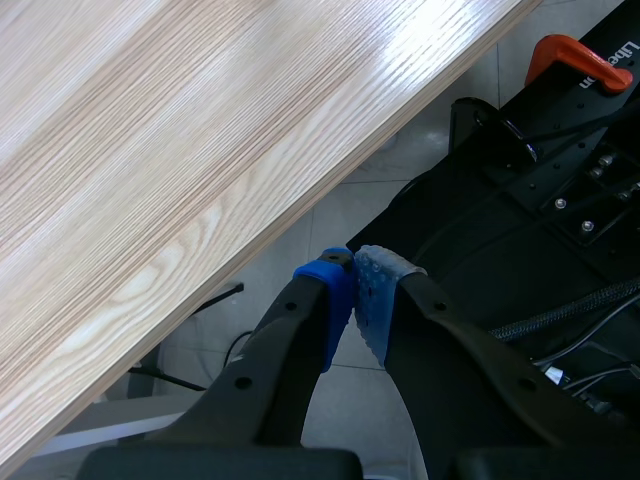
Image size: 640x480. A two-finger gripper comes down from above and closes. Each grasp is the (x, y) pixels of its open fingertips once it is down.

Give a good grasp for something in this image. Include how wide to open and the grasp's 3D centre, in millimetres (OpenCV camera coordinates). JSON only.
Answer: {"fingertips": [[478, 142], [514, 110]], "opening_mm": 49, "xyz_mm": [179, -125, 403]}

